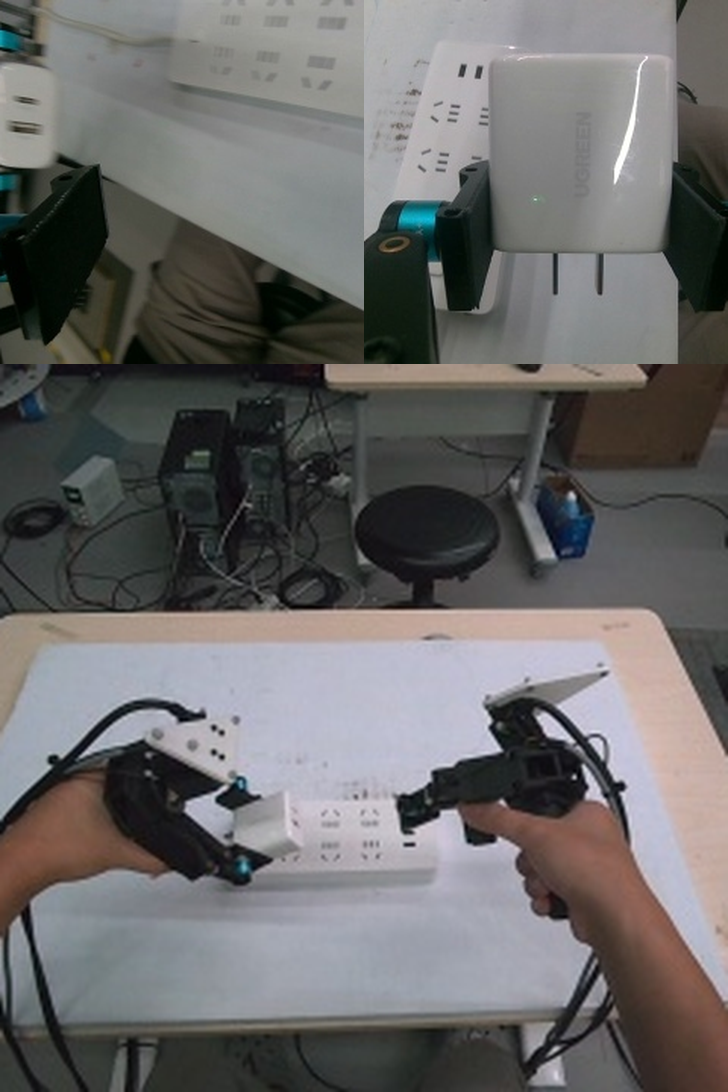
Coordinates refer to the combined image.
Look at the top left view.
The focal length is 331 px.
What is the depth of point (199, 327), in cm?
50.6
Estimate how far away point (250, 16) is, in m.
0.25
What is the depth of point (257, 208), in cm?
29.0
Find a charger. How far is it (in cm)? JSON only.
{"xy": [20, 114], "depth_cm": 15.8}
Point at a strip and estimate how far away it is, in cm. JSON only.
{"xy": [316, 53], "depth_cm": 22.2}
